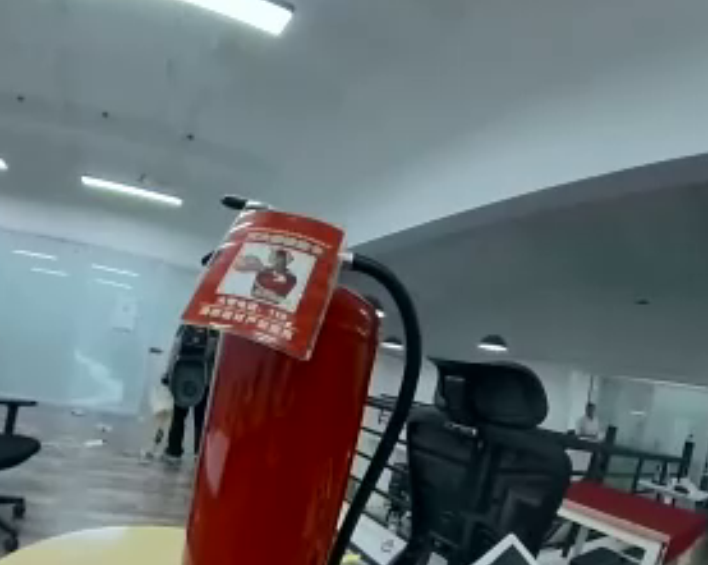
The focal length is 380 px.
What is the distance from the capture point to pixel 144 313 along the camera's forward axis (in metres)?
5.038

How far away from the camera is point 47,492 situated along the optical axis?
1604 mm

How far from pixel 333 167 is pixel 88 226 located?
3.621 m

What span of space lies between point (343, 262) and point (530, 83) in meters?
2.508

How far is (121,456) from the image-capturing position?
272.1 centimetres

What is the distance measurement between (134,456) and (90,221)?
3.748 m

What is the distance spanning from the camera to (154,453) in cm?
308.8

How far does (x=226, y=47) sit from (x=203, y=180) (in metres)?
2.548

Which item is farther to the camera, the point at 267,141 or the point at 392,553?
the point at 267,141

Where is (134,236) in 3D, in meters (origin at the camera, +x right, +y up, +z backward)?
(-3.149, 0.822, -5.190)

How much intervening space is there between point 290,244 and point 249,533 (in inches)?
8.65

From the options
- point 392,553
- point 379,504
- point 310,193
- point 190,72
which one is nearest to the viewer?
point 392,553

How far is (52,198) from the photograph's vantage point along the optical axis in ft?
15.008

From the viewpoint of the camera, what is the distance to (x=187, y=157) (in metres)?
5.004

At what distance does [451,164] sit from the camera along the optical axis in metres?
2.663

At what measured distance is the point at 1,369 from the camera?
12.034ft

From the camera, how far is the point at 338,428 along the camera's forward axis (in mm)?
281

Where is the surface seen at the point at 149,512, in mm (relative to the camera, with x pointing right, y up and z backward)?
(-1194, -1384, -1830)

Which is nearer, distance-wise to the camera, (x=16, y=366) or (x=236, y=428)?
(x=236, y=428)

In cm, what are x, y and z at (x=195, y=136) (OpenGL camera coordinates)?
(-187.3, 192.8, -466.7)

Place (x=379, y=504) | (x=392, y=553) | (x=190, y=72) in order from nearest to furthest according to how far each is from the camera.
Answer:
(x=392, y=553) → (x=379, y=504) → (x=190, y=72)

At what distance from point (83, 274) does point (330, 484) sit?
5.748 metres
